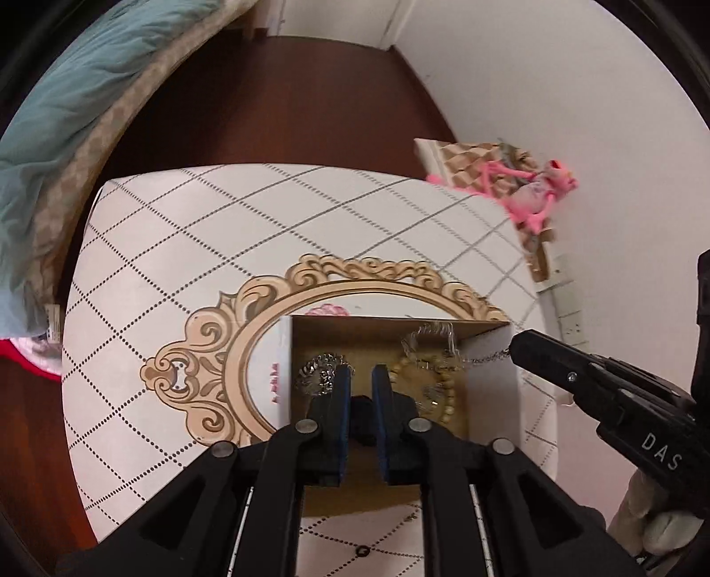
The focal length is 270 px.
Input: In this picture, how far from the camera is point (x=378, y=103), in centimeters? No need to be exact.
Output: 110 centimeters.
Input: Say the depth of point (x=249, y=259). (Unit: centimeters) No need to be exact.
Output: 23 centimeters.
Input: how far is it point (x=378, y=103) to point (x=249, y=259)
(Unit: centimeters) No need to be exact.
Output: 131 centimeters.
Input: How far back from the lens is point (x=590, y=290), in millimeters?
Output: 536 millimeters.
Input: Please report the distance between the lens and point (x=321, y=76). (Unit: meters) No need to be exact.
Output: 1.08 meters.
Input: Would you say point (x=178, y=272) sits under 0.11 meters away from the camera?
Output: No.
